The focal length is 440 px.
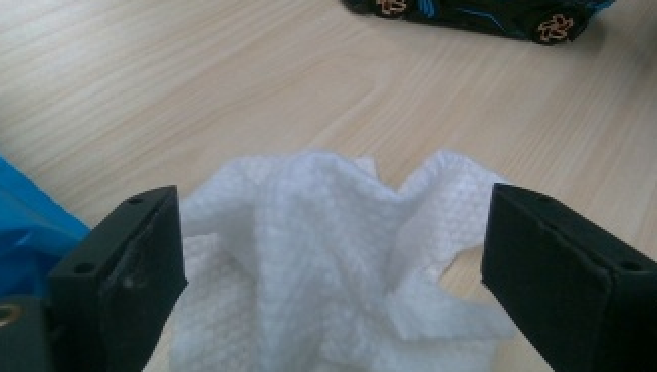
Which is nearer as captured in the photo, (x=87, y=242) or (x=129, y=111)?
(x=87, y=242)

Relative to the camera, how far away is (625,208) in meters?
0.193

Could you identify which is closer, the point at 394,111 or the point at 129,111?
the point at 129,111

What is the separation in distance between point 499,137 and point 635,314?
147 millimetres

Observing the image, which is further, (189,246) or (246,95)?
(246,95)

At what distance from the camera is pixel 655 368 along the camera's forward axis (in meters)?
0.066

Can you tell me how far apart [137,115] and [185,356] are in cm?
9.9

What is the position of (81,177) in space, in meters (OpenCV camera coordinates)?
(-0.091, -0.003, 0.153)

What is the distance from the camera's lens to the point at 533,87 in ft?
0.749

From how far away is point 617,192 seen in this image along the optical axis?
19.8 centimetres

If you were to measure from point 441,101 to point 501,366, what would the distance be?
11.8 centimetres

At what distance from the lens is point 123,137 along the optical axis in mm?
167

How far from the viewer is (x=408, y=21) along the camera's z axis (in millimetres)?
241

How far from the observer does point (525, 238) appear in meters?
0.088

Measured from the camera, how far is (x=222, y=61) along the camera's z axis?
0.655ft

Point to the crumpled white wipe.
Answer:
(328, 276)

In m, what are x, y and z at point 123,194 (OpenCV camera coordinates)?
(-0.075, 0.003, 0.153)

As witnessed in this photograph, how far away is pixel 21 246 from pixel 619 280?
4.53 inches
